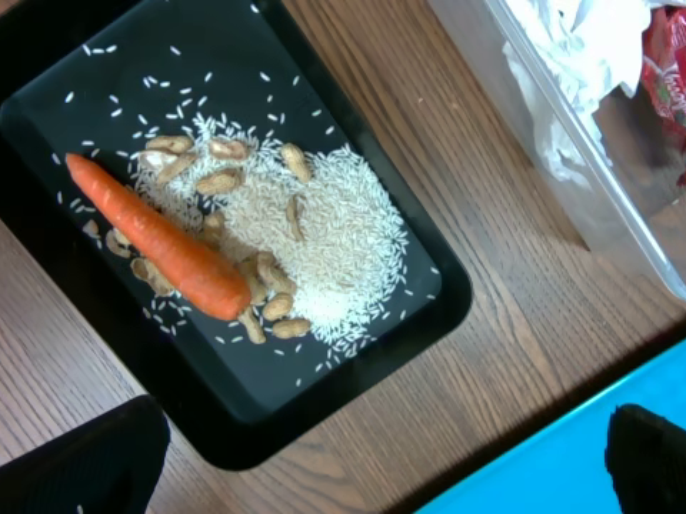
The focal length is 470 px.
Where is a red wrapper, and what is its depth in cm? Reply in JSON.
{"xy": [675, 73], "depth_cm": 25.4}
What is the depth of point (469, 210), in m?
0.301
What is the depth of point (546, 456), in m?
0.325
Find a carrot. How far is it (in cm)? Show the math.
Location: (195, 269)
Edges: (68, 167), (242, 309)
Apparent size = √((242 − 68)² + (309 − 167)²) = 225 px
Actual size ≈ 13.1 cm
Depth = focal length × actual size ÷ apparent size = 470 × 13.1 ÷ 225 = 27.4 cm
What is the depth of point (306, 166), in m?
0.285
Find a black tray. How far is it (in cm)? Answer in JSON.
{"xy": [185, 370], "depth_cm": 29.7}
